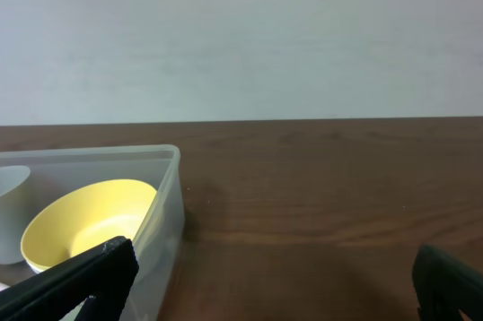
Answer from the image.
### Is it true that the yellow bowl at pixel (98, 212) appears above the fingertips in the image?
yes

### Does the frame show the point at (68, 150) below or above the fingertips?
above

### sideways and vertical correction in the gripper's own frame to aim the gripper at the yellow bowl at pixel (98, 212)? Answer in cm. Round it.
left: 19; down: 11

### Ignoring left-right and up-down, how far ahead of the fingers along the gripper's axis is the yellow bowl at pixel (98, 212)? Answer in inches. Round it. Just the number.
7

